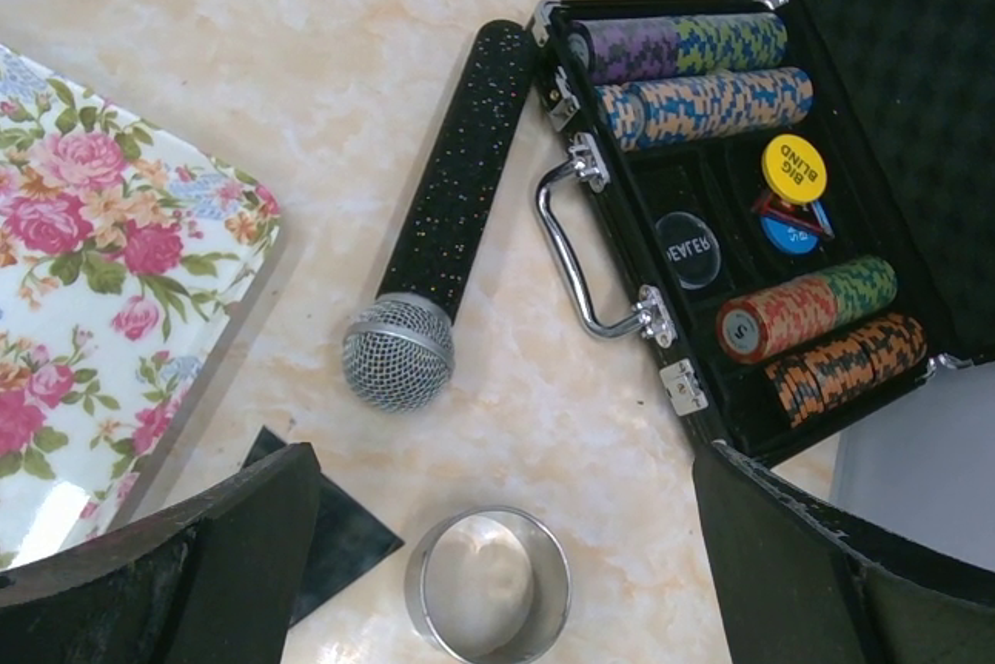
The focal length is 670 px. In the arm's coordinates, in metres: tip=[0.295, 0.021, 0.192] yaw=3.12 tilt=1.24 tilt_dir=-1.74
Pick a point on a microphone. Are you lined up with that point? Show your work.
Microphone: at (399, 350)
Spot straight below the gripper: (351, 530)
Gap right in the picture ≈ 0.004 m
Gap up in the picture ≈ 0.071 m
Picture right, in the arm's axes = (cos(yaw), sin(yaw)) = (cos(3.12), sin(3.12)) = (-1.000, 0.022)
Picture up, in the arm's axes = (-sin(yaw), cos(yaw)) = (-0.022, -1.000)
Move = gap right × picture right + gap up × picture up = 0.004 × (-1.000, 0.022) + 0.071 × (-0.022, -1.000) = (-0.006, -0.071) m
New position = tip + move = (0.295, 0.021) + (-0.006, -0.071) = (0.289, -0.050) m
Length of the move = √((-0.006)² + (-0.071)²) = 0.071 m
Lined up (within 0.02 m)? 0.071 ≥ 0.02, so no
